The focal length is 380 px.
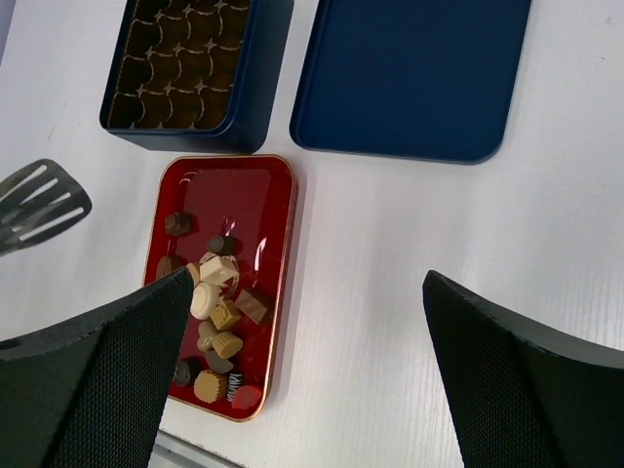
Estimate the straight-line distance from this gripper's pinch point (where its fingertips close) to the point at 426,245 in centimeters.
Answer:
17.4

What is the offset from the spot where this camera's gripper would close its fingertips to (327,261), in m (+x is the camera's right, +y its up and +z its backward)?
(0.015, -0.007, -0.182)

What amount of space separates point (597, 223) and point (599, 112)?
78 millimetres

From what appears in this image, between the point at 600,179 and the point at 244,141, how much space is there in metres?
0.29

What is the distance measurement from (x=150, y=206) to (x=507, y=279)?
14.65 inches

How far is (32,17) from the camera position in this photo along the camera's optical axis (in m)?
0.63

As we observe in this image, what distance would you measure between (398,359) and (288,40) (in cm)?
32.2

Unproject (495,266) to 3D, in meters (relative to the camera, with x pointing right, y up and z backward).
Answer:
(0.131, -0.024, -0.274)

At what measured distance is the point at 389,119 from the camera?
326 millimetres

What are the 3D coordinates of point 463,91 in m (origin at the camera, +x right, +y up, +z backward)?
(0.120, 0.113, -0.302)

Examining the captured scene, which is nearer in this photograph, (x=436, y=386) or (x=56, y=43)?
(x=436, y=386)

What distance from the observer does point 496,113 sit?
11.34 inches

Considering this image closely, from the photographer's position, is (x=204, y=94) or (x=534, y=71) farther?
(x=204, y=94)

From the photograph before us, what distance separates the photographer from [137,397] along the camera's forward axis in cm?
10.5

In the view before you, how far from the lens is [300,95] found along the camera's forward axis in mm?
365

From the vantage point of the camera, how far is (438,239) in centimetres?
29.4

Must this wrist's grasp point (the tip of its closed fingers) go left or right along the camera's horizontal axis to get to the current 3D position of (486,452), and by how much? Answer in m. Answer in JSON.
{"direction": "right", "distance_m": 0.047}

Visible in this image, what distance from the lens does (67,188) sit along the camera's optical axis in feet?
0.97

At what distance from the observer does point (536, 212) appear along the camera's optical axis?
26.8 cm

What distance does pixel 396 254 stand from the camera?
306 millimetres

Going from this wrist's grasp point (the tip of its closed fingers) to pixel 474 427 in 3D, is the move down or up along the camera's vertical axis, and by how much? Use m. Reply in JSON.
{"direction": "down", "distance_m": 0.036}

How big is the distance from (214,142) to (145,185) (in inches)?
5.46

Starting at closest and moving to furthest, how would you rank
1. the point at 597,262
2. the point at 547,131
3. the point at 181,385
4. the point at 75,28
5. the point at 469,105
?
1. the point at 597,262
2. the point at 547,131
3. the point at 469,105
4. the point at 181,385
5. the point at 75,28

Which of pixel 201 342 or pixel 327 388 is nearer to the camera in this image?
pixel 327 388

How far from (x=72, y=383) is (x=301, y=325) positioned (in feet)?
0.87

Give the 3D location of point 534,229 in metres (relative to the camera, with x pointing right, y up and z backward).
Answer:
(0.156, 0.003, -0.267)

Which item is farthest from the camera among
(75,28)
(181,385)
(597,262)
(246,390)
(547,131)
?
(75,28)
